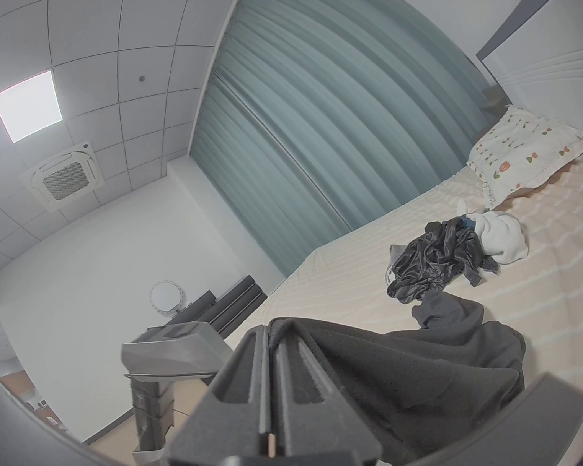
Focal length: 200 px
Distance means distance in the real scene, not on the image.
Measured point to point, the spot at <94, 234> and the spot at <438, 262> are 3.97 m apart.
Going straight from the spot at <374, 75> to the spot at <298, 205> covers 1.56 m.
A straight line from the spot at <290, 187> to the spot at <169, 163> would be 2.34 m long.
The depth of the spot at <438, 262> is 0.52 m.
